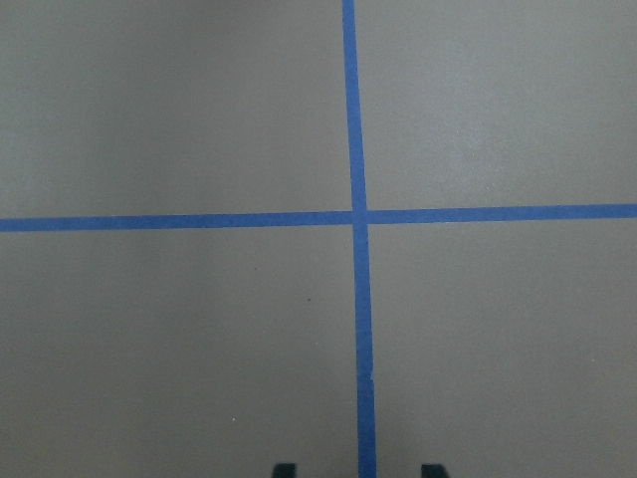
Tell me how far into the scene the point at <59, 380> sits, measured from the camera. Use cm. Tell me briefly.
Approximately 28.3cm.
Find the distance between the point at <508, 236> and the camera. Use cm. Tell me briefly.
Around 30.1cm.
For the log: distance between the point at <211, 86> and the point at <59, 380> (cm)? Answer in a sentence.
That's roughly 23.5cm.
Say the depth of the point at <553, 333>. Use cm. Answer in a sentence.
I'd estimate 27.7cm.
Which one's further back, the point at <211, 86> or the point at <289, 307>? Tell me briefly.
Looks like the point at <211, 86>.
Checking: how far is the point at <99, 234> from my camera right now (cm)? Tell me briefly.
About 31.9cm from the camera.
Any idea how far the point at <508, 236> is from the point at <289, 307> (cm)? Tell me briefly.
15.0cm or so.
